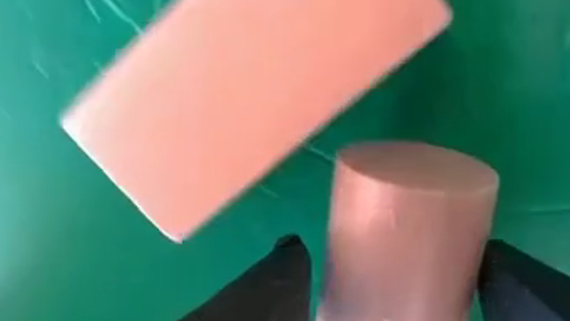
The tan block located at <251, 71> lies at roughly 7.5 cm from the camera.
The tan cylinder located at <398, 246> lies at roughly 8.4 cm from the camera.
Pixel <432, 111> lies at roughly 10.7 cm from the camera.
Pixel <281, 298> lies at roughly 8.0 cm from the camera.
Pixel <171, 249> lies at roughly 13.0 cm from the camera.
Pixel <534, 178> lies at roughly 10.6 cm from the camera.
